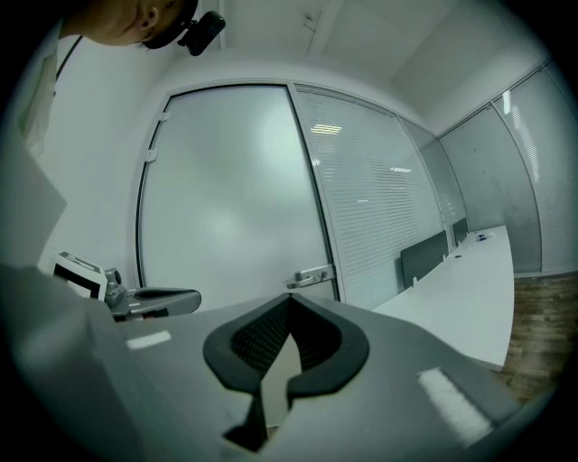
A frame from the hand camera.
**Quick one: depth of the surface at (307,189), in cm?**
62.6 cm.

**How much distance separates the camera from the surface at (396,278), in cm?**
65.4 cm.

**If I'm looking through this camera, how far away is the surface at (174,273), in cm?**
44.0 cm.

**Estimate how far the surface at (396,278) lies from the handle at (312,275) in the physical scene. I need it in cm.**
55.1 cm.

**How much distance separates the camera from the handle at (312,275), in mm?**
545 mm.

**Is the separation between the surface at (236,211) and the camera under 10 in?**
No.

